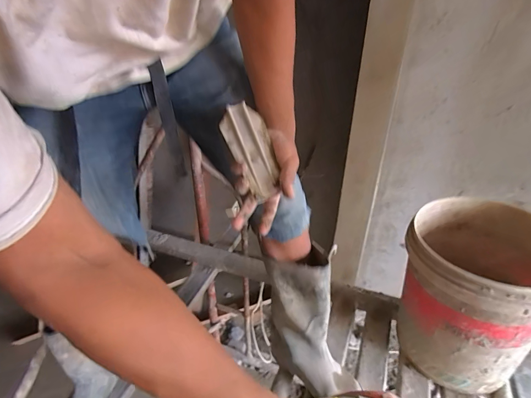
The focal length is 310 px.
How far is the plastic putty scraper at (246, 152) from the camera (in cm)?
50.1
